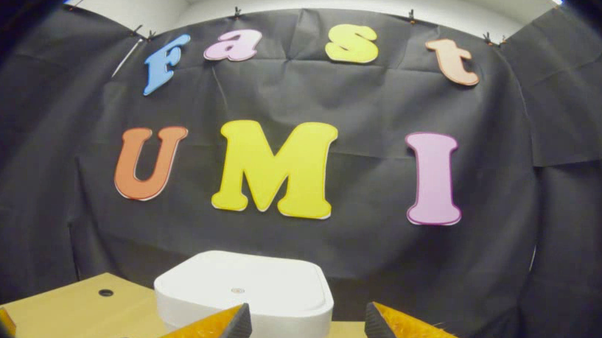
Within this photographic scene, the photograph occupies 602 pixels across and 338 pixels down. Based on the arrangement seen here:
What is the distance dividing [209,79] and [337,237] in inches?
30.27

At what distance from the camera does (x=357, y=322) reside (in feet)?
1.810

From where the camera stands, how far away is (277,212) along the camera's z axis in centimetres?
64.1

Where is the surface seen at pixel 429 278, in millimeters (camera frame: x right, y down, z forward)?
(376, 349, 543)

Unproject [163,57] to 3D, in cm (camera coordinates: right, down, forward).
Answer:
(-63.2, -62.5, 83.8)

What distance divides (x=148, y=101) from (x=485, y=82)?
129.2cm

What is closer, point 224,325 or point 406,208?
point 224,325

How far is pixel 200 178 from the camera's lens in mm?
688

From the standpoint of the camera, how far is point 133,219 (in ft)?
2.154

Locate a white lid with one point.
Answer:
[244,290]

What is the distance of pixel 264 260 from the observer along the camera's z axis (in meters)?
0.361

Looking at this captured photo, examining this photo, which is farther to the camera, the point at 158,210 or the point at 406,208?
the point at 158,210

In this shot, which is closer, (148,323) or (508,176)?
(148,323)

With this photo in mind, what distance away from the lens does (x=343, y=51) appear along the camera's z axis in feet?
2.481

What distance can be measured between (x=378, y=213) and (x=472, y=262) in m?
0.364

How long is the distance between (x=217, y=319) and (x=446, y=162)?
0.677 metres

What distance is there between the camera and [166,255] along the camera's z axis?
2.051 ft

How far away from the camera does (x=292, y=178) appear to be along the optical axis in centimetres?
65.4
